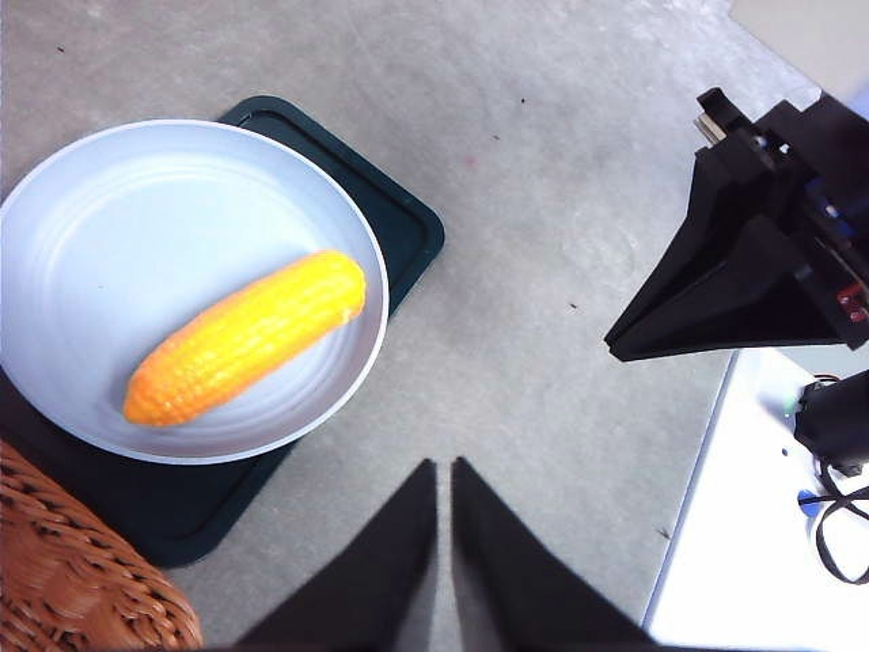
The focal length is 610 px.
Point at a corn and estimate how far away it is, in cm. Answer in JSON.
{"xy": [264, 325], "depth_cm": 32.5}
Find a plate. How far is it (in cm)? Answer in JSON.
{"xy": [152, 218], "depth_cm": 36.3}
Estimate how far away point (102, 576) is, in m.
0.24
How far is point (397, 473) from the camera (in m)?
0.36
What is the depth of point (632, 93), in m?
0.57
